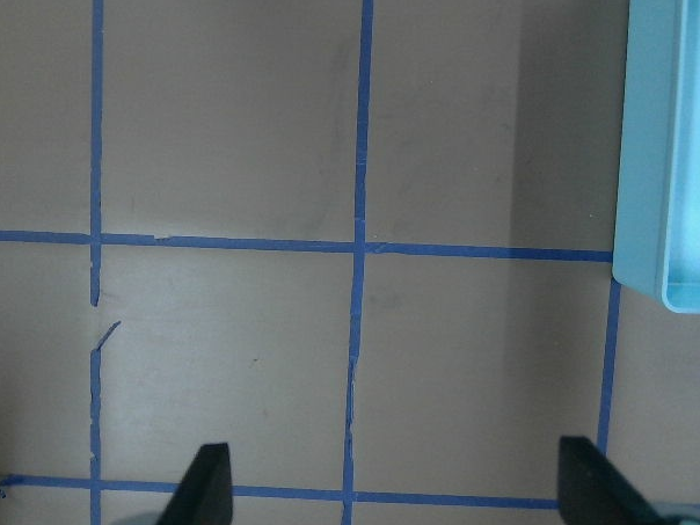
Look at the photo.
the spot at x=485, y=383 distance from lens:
20.1 inches
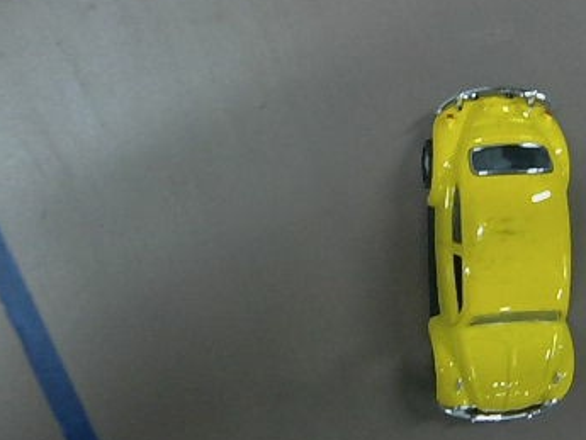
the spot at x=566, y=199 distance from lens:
9.3 inches
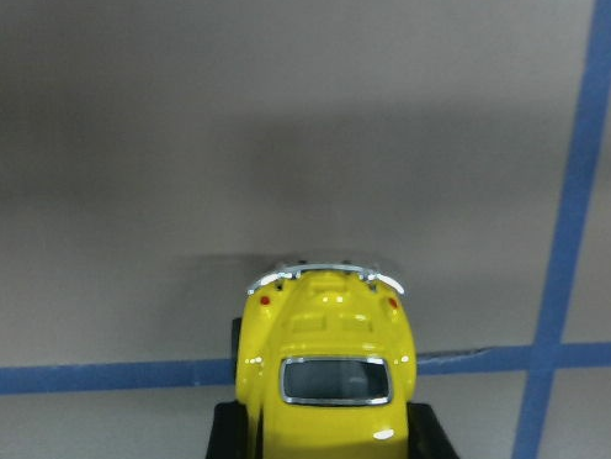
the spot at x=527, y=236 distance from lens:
7.4 inches
